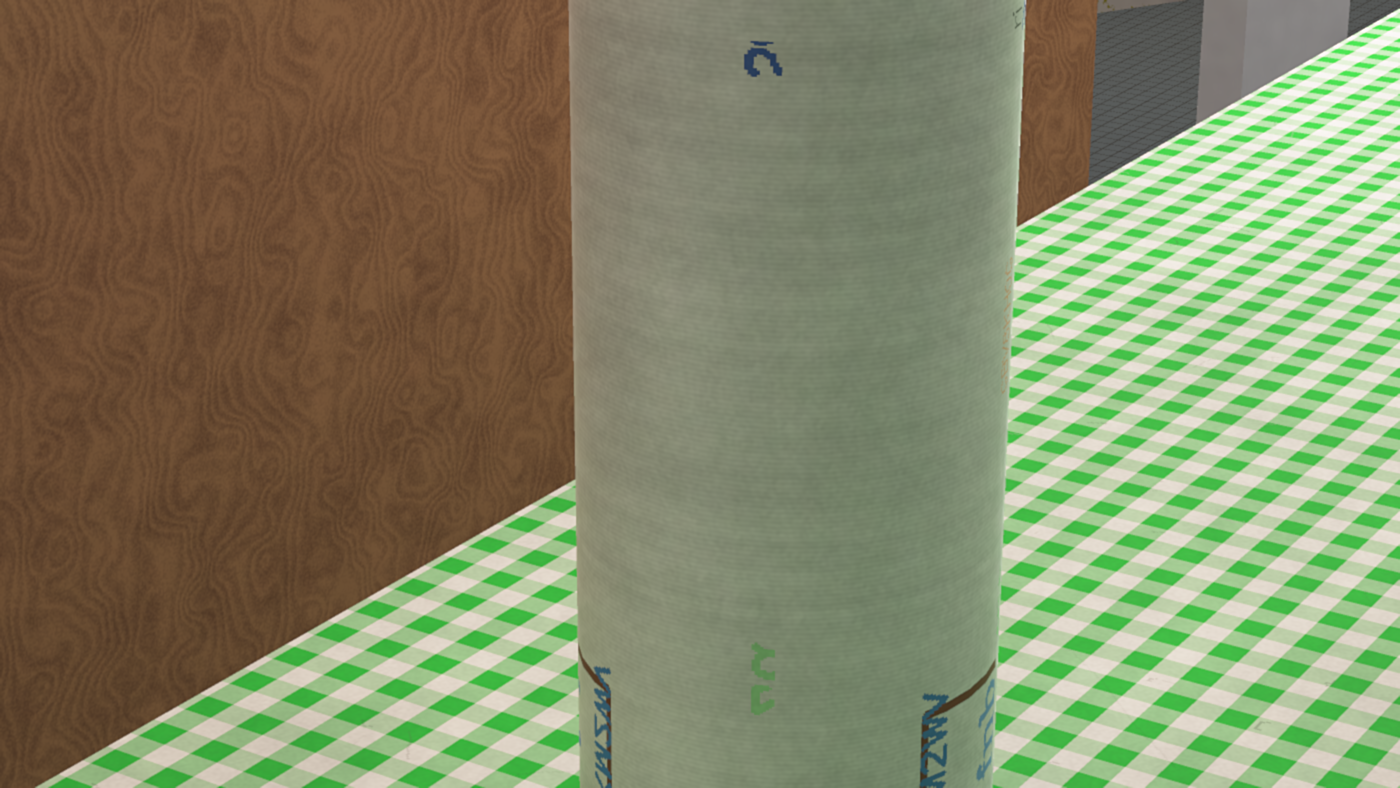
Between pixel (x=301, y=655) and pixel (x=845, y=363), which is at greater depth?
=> Looking at pixel (x=301, y=655) and pixel (x=845, y=363), the one further back is pixel (x=301, y=655).
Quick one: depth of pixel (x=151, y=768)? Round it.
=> The camera is separated from pixel (x=151, y=768) by 42 cm.
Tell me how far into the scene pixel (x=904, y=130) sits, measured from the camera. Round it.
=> The estimated depth of pixel (x=904, y=130) from the camera is 33 cm.
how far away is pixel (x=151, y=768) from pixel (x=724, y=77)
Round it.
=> The Euclidean distance from pixel (x=724, y=77) to pixel (x=151, y=768) measures 15 cm.
